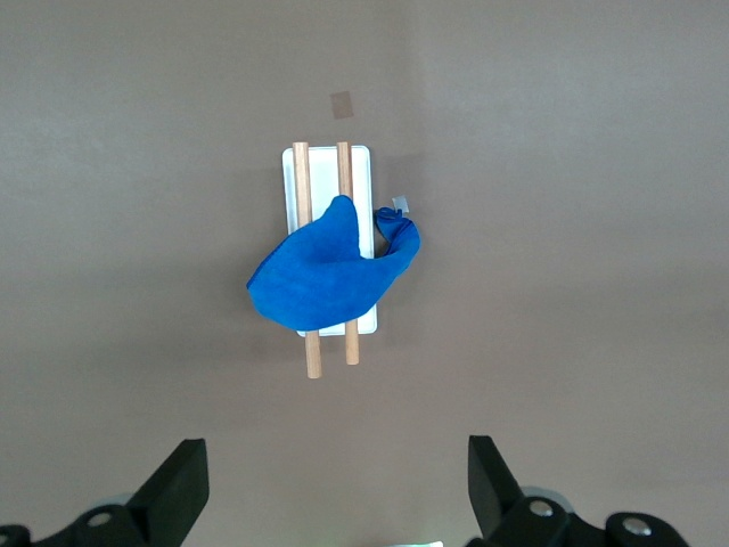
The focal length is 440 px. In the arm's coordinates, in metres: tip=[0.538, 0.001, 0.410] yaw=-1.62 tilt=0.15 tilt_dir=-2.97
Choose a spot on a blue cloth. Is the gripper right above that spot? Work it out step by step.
Blue cloth: pixel (314, 284)
Where the gripper would land: (347, 275)
Offset right in the picture ≈ -0.031 m
Offset up in the picture ≈ -0.004 m
Picture right, in the arm's axes = (cos(yaw), sin(yaw)) = (cos(-1.62), sin(-1.62)) = (-0.049, -0.999)
Picture up, in the arm's axes = (-sin(yaw), cos(yaw)) = (0.999, -0.049)
Move = offset right × picture right + offset up × picture up = -0.031 × (-0.049, -0.999) + (-0.004) × (0.999, -0.049) = (-0.002, 0.031) m
Target = tip + move = (0.538, 0.001) + (-0.002, 0.031) = (0.536, 0.032) m
Length of the move = √((-0.002)² + 0.031²) = 0.031 m
Lined up (within 0.02 m)? 0.031 ≥ 0.02, so no
